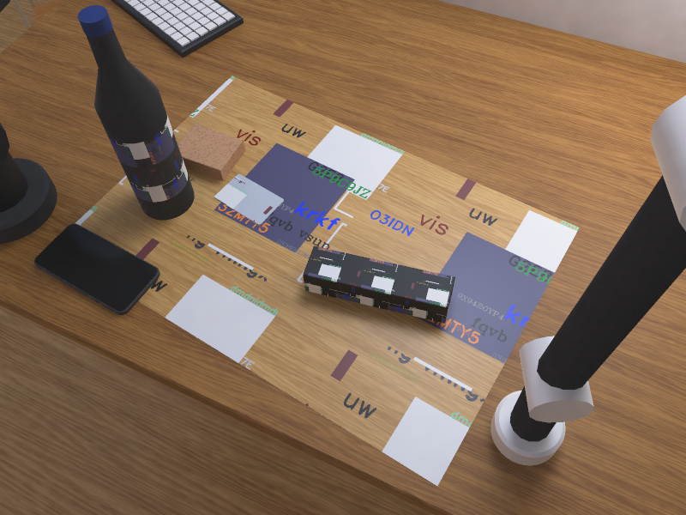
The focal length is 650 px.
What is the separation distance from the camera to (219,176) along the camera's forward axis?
0.931 m

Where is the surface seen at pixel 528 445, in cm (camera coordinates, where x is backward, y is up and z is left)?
(-67.6, -19.5, -19.3)

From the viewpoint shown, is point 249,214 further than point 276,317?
Yes

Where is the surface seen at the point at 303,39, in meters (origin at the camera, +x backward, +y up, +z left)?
(-1.111, 0.372, 0.068)

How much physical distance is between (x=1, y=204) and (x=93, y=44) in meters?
0.304

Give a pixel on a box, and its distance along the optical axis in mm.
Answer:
(379,283), 785 mm

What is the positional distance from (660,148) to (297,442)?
501 mm

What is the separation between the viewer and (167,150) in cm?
81.5

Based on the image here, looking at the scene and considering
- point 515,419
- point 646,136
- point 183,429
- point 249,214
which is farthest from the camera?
point 183,429

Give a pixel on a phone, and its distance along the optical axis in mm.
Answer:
(98,269), 849 mm

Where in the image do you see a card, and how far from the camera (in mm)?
[249, 199], 915 mm

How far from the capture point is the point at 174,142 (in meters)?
0.828

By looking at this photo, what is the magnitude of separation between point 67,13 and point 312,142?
0.563 meters

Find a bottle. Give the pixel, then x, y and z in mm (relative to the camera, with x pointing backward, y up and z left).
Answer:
[136,124], at (-755, 154, 239)

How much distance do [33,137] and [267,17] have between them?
1.451 feet

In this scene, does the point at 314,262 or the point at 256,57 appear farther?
the point at 256,57

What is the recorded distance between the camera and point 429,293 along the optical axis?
2.545ft

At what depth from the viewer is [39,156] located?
0.979 meters

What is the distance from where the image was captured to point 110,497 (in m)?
1.561

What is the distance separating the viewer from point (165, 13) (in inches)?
44.89

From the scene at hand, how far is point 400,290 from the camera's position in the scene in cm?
77.9
